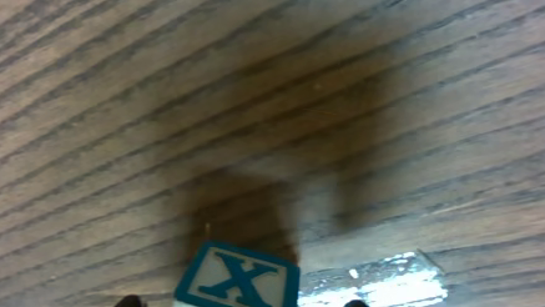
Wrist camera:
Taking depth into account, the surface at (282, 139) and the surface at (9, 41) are 80mm apart.
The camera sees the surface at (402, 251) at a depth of 114mm.
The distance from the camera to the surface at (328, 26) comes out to 100mm.
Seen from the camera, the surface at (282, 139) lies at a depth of 109mm.
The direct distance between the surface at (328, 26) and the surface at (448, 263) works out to 72mm.
